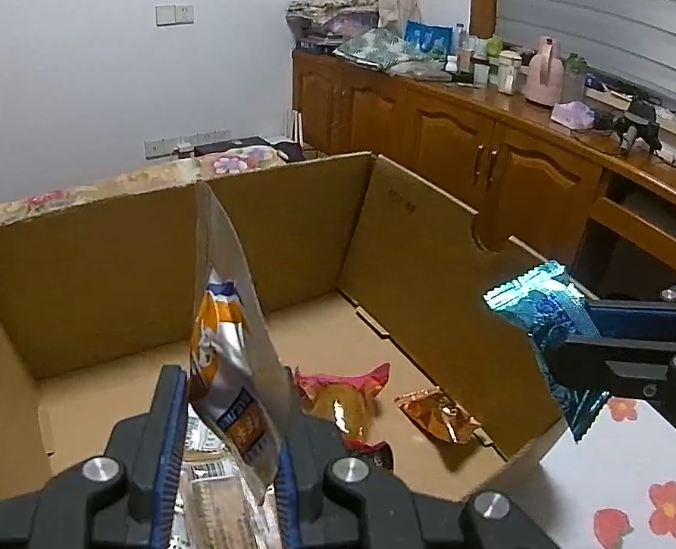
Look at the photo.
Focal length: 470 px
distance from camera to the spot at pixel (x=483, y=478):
27 cm
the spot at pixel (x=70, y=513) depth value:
6 cm
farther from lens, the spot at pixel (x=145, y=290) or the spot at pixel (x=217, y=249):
The spot at pixel (x=145, y=290)
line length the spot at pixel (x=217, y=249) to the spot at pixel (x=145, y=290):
20 cm
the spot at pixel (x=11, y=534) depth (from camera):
5 cm
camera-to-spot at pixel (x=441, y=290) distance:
32 cm
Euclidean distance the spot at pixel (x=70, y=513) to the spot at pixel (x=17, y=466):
17 cm
